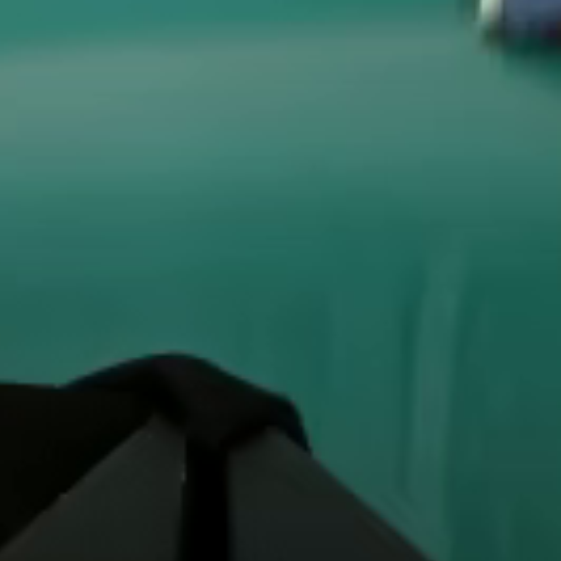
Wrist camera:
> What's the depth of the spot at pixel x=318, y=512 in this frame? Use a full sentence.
The camera is separated from the spot at pixel x=318, y=512 by 0.118 metres.
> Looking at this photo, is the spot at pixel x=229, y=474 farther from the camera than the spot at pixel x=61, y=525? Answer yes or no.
Yes
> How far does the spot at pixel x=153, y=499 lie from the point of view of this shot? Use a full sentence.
The spot at pixel x=153, y=499 has a depth from the camera of 0.122 metres.
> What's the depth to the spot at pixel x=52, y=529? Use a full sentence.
Relative to the camera, the spot at pixel x=52, y=529 sits at a depth of 0.111 metres.
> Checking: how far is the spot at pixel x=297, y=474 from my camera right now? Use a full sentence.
From where the picture was taken, the spot at pixel x=297, y=474 is about 0.130 metres away.
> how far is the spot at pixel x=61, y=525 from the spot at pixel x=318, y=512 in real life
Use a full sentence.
In the real scene, the spot at pixel x=318, y=512 and the spot at pixel x=61, y=525 are separated by 0.031 metres, point to point.
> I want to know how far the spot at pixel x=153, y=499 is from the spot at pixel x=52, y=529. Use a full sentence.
The straight-line distance between the spot at pixel x=153, y=499 and the spot at pixel x=52, y=529 is 0.015 metres.
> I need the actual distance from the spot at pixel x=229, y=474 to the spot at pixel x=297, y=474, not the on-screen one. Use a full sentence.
The vector from the spot at pixel x=229, y=474 to the spot at pixel x=297, y=474 has a length of 0.010 metres.
